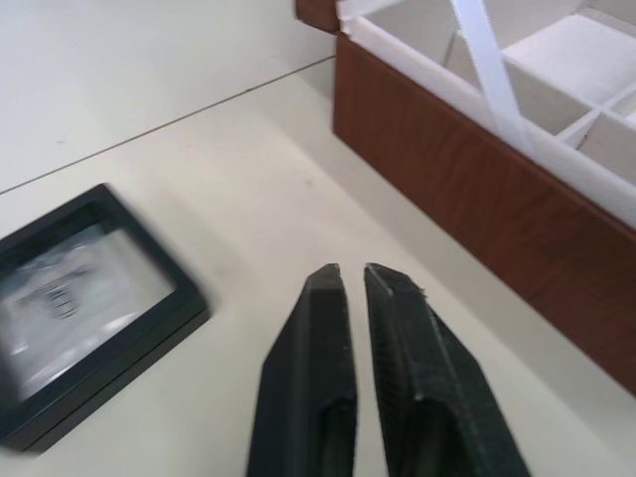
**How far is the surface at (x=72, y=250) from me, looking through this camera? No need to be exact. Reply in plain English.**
Relative to the camera, the surface at (x=72, y=250) sits at a depth of 158 mm.

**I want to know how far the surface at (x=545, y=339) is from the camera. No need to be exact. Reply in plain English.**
The surface at (x=545, y=339) sits 142 mm from the camera.

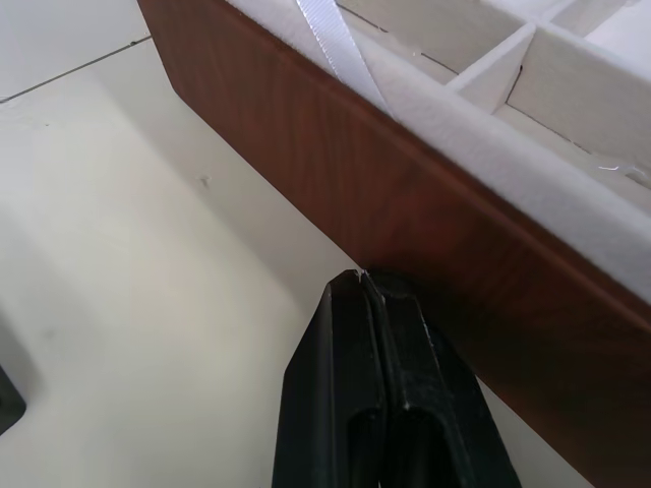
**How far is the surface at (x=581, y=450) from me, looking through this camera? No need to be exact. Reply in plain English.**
Relative to the camera, the surface at (x=581, y=450) sits at a depth of 73 mm.

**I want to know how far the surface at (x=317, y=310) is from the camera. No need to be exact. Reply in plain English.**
The surface at (x=317, y=310) sits 73 mm from the camera.

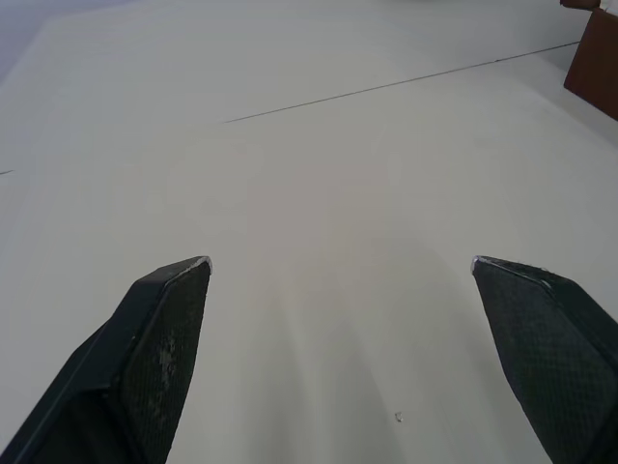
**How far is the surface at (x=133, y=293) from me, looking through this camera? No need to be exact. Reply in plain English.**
Relative to the camera, the surface at (x=133, y=293) sits at a depth of 70 mm.

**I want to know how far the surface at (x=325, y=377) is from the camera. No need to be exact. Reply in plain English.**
The surface at (x=325, y=377) sits 155 mm from the camera.

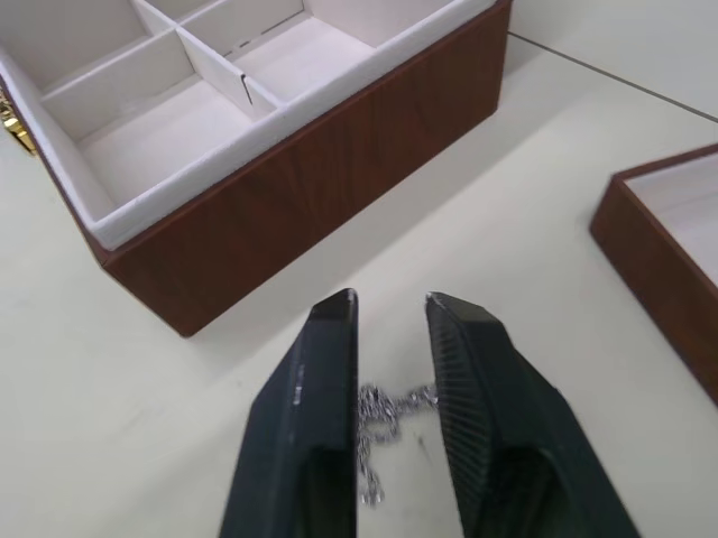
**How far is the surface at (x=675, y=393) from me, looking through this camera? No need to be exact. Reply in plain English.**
Relative to the camera, the surface at (x=675, y=393) sits at a depth of 126 mm.

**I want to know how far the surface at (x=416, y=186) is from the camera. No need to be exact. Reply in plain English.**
The surface at (x=416, y=186) sits 182 mm from the camera.

